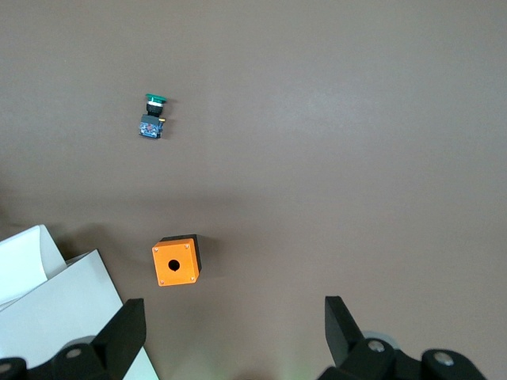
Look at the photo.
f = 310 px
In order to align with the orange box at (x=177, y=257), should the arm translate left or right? Left
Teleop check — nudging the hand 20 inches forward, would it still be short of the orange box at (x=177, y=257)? No
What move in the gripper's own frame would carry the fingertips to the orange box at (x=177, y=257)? Left by 5.1 inches / down by 4.3 inches / forward by 15.5 inches
